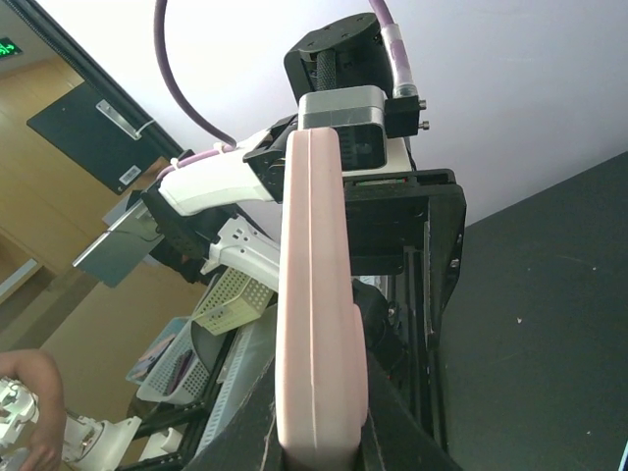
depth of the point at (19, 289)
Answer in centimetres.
304 centimetres
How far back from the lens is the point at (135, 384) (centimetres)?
137 centimetres
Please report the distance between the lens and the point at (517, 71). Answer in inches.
23 inches
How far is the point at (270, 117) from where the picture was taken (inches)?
28 inches
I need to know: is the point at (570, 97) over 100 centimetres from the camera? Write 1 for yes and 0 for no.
0
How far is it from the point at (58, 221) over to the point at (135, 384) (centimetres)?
263 centimetres
